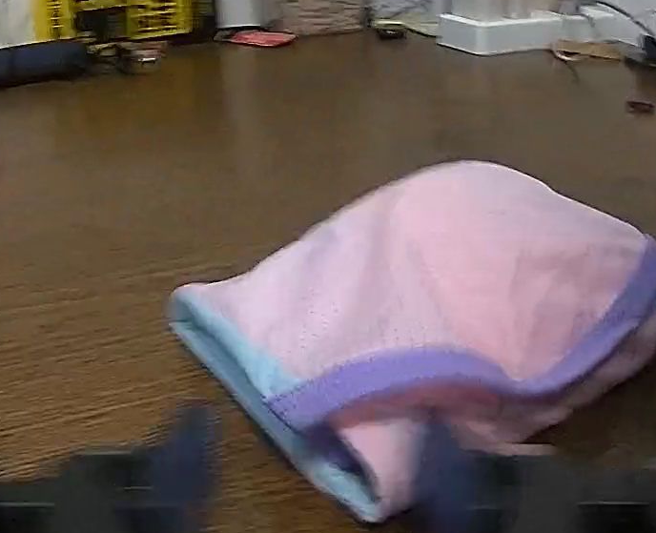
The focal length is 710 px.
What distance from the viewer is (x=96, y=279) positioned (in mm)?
301

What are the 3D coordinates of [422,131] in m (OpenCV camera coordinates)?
(0.062, -0.088, 0.460)

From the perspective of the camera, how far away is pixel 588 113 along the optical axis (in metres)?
0.49

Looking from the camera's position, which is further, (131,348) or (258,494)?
(131,348)

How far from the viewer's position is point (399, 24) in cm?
73.7

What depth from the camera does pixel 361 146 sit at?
17.08 inches

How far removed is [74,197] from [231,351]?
21.0cm

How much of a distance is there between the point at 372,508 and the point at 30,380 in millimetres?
137

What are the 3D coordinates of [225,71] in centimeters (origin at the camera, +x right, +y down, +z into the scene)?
(-9.0, -17.2, 61.0)

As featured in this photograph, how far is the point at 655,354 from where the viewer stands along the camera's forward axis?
24.3 cm

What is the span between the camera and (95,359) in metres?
0.25

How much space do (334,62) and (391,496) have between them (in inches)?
20.47

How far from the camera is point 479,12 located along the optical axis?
0.64m

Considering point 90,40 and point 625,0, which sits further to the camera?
point 625,0

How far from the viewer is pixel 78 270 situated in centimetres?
30.8

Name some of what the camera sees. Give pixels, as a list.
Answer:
- pink garment (421, 303)

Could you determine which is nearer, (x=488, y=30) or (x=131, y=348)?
(x=131, y=348)

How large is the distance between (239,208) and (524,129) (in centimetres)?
21.1
